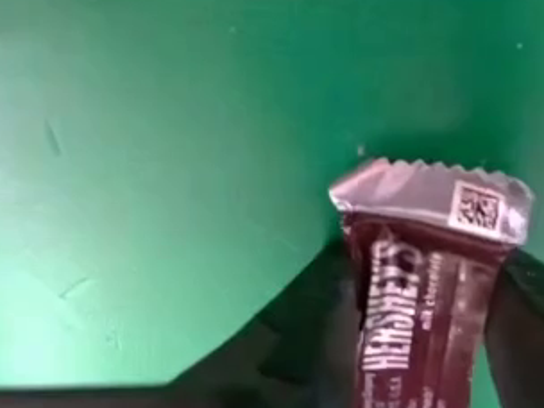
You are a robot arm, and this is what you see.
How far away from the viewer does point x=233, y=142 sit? 10.2 centimetres
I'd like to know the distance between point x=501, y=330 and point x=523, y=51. 4.4 centimetres
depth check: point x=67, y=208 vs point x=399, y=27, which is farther Point x=67, y=208
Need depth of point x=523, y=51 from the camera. 8.5 centimetres
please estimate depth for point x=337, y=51 9.0 centimetres
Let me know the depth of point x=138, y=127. 10.3 centimetres
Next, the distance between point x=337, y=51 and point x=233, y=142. 2.4 centimetres
